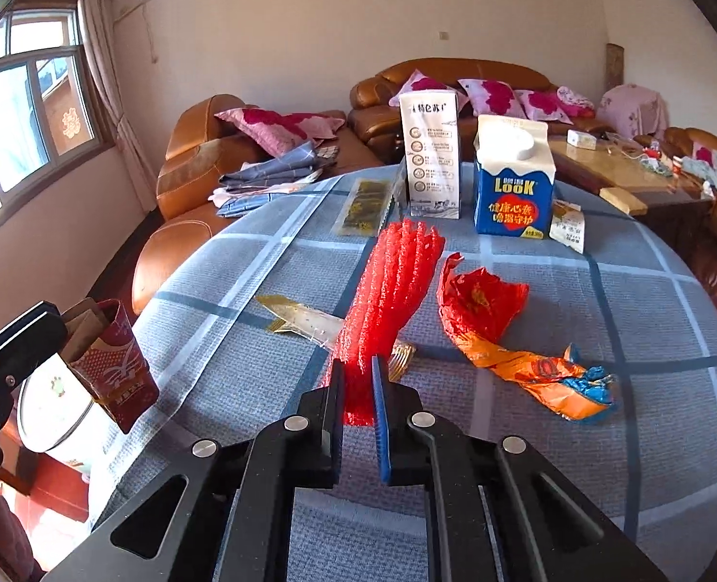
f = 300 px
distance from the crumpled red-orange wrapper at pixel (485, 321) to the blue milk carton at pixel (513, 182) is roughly 14 centimetres
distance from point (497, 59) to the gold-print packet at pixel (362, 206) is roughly 298 centimetres
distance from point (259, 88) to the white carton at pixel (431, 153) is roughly 247 centimetres
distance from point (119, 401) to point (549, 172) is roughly 35 centimetres
